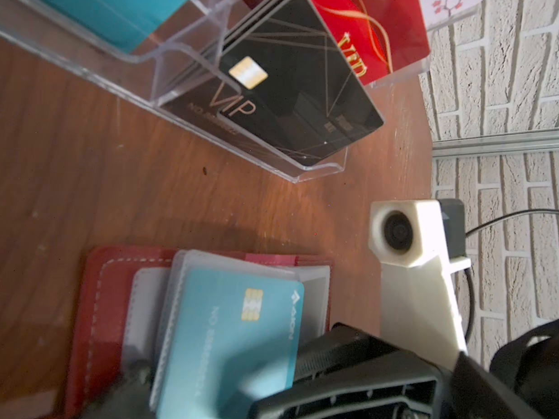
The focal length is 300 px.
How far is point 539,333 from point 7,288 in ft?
0.846

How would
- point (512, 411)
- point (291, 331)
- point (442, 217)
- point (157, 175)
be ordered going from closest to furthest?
point (512, 411)
point (157, 175)
point (291, 331)
point (442, 217)

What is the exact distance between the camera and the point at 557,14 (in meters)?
0.415

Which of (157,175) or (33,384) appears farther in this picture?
(157,175)

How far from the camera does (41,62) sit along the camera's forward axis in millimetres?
81

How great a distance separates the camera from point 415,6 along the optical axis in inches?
4.50

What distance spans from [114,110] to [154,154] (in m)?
0.017

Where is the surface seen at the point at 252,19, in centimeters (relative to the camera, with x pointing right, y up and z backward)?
(-0.7, 5.1, -8.6)

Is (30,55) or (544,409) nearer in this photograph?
(30,55)

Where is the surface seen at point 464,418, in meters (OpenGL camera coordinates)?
(0.053, -0.055, -0.084)

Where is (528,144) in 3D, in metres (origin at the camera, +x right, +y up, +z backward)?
(0.564, 0.137, -0.639)

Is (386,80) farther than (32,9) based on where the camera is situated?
Yes

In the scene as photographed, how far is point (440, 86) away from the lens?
58.8 cm

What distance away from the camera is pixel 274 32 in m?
0.090

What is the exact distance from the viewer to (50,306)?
0.274ft

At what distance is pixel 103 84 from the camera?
93 millimetres

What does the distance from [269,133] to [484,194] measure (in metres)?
0.724

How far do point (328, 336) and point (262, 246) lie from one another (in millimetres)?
56

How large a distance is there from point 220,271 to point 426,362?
100 mm

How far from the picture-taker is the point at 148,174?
0.106m

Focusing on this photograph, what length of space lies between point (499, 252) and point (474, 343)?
7.30 inches

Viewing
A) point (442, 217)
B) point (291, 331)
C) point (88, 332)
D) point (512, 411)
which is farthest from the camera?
point (442, 217)

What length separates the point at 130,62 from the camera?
0.097 metres
